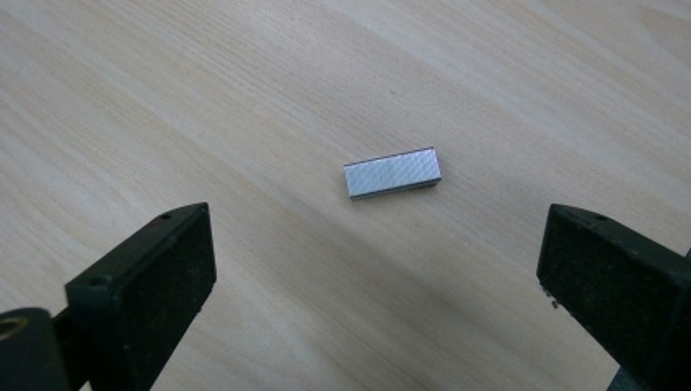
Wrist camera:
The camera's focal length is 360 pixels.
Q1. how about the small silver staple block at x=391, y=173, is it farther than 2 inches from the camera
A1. yes

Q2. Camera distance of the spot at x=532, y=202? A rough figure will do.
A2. 5 inches.

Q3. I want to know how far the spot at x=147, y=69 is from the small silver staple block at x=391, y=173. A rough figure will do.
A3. 5 inches

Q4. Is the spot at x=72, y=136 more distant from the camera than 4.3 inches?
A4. yes

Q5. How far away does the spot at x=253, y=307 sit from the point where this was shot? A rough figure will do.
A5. Approximately 5 inches.

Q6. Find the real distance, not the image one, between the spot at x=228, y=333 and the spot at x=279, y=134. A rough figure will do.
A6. Around 3 inches, point to point.

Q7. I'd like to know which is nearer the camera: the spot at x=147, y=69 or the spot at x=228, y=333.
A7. The spot at x=228, y=333, I think.

